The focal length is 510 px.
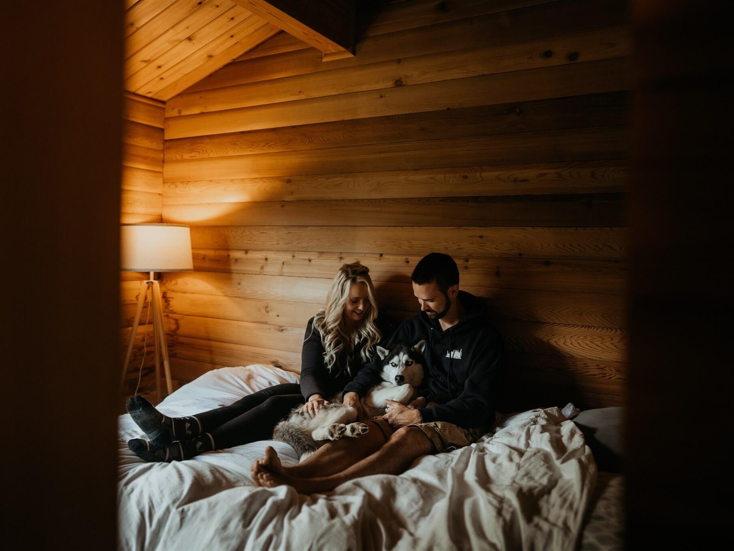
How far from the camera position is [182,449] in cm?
170

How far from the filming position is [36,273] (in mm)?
447

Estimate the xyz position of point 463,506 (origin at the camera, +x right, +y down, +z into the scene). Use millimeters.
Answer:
(248, 591, 1304)

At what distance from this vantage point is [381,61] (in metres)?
2.65

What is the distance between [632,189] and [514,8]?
229 cm

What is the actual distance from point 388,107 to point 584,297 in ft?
4.39

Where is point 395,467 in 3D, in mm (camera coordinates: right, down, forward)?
(91, 604, 1604)

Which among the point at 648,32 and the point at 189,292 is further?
the point at 189,292

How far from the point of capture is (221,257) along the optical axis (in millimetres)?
3213

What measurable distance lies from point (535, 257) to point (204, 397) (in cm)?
163

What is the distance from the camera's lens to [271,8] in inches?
86.7

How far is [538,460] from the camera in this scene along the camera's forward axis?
4.97 ft

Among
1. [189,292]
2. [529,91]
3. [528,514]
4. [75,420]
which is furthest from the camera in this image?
[189,292]

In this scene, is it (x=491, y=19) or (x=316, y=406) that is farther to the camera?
(x=491, y=19)

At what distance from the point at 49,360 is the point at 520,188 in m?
2.14

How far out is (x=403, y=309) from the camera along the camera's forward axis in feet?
8.57

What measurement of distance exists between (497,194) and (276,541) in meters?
1.74

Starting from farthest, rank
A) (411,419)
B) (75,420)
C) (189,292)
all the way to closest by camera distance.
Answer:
(189,292) > (411,419) > (75,420)

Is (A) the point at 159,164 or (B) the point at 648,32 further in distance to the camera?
(A) the point at 159,164

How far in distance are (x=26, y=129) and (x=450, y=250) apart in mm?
2148

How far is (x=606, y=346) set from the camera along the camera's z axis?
7.02 ft

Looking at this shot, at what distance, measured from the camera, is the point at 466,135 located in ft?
7.97

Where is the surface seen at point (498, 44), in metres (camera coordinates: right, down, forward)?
(0.61, -1.07, 2.36)
